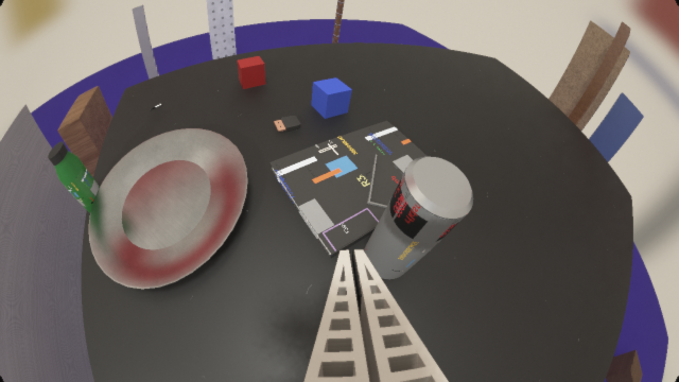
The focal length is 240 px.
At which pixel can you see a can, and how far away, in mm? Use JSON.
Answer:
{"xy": [418, 215], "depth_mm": 146}

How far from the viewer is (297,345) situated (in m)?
0.188

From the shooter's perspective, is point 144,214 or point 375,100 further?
point 375,100

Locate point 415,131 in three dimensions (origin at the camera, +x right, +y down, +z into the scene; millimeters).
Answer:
(136, -107, 406)

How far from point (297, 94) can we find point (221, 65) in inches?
10.16

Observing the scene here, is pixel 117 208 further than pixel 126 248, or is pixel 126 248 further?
pixel 117 208

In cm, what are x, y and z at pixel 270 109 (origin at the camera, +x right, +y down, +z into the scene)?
(-12.1, -14.1, 38.9)

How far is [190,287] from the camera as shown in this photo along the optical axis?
0.202m

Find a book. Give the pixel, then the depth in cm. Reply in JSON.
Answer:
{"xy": [346, 183], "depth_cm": 29.5}

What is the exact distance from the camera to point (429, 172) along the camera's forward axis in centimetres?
15.2

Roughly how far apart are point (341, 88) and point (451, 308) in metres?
0.353

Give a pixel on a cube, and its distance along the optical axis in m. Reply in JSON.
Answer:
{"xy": [330, 97], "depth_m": 0.359}

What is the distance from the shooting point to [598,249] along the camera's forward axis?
0.299 metres

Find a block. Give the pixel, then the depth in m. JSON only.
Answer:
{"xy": [251, 72], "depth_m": 0.406}

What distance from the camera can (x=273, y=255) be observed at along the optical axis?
24.0 centimetres

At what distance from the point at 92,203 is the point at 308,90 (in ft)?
1.400

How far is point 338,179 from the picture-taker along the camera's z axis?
0.296 m

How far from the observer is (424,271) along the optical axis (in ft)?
0.819

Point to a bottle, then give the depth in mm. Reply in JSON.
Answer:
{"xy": [74, 176], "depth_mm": 172}

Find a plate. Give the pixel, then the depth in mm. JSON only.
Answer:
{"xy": [167, 207], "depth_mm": 246}

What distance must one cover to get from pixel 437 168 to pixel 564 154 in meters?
0.724

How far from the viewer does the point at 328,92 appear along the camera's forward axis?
14.04 inches

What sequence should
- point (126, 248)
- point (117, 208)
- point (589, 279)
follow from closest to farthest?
1. point (126, 248)
2. point (117, 208)
3. point (589, 279)
